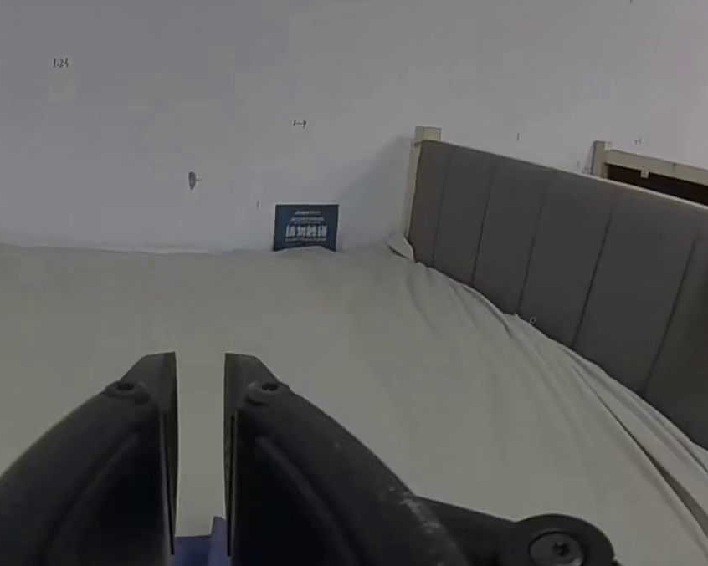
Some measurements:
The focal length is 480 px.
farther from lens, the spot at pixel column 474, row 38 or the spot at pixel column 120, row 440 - The spot at pixel column 474, row 38.
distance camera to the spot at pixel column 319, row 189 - 1.242 m.
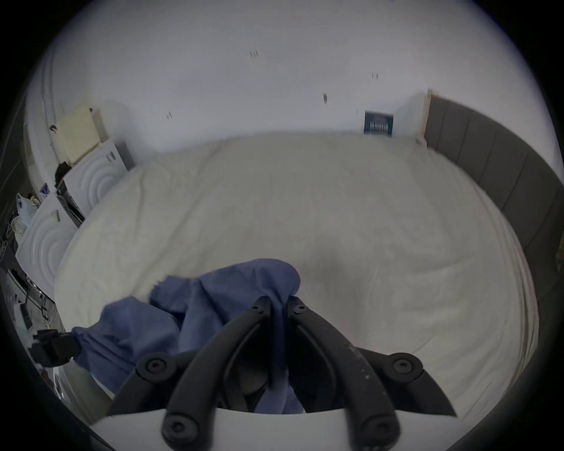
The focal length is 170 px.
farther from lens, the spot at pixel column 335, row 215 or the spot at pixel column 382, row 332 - The spot at pixel column 335, row 215.
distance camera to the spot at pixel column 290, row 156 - 0.534 m.
